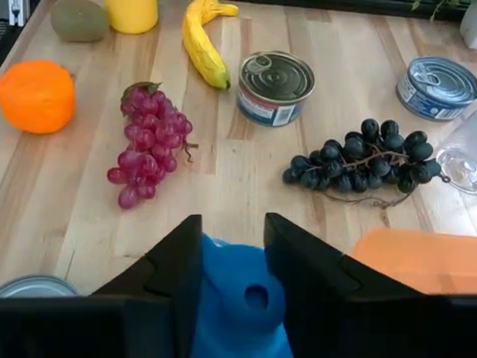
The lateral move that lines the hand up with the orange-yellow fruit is 17.9 centimetres left.
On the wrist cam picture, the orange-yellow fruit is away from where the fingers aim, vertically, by 2.6 centimetres up.
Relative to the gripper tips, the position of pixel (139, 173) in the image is higher.
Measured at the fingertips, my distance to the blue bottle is 3.1 centimetres.
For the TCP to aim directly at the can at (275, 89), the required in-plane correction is 6.2 centimetres right and 2.0 centimetres up.
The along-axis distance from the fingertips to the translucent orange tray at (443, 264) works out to 14.3 centimetres.
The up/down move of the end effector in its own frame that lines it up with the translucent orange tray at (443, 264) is 11.7 centimetres down.
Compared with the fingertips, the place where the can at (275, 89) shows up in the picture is higher.
